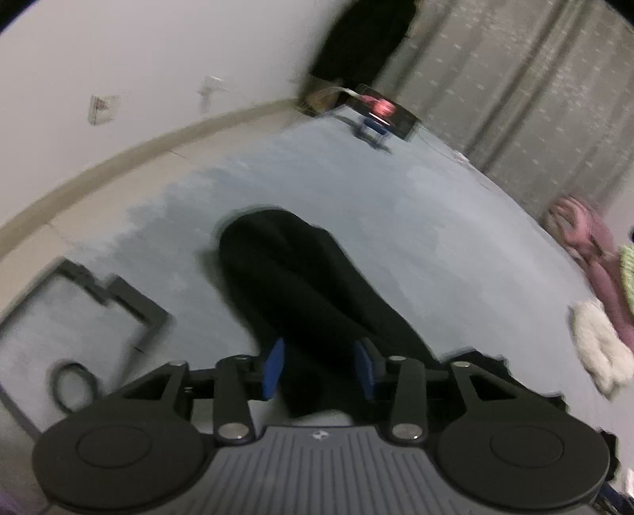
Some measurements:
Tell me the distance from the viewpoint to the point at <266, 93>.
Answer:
1465 mm.
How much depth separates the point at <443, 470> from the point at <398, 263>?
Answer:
280 mm.
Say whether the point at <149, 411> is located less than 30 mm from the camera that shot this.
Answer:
No.
